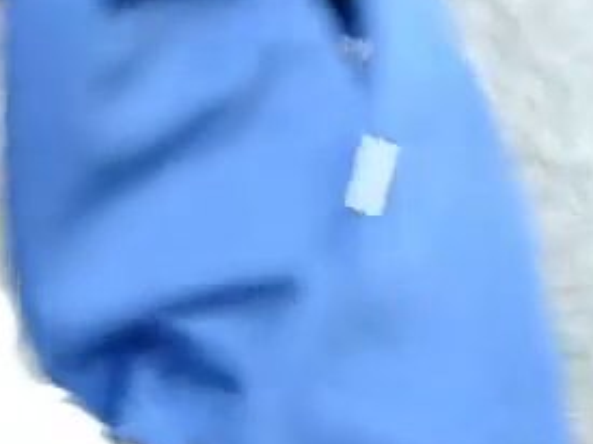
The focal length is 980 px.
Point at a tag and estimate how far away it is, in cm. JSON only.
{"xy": [376, 160], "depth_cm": 22.0}
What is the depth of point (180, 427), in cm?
21.9
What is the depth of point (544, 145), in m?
0.239
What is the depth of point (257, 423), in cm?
21.3
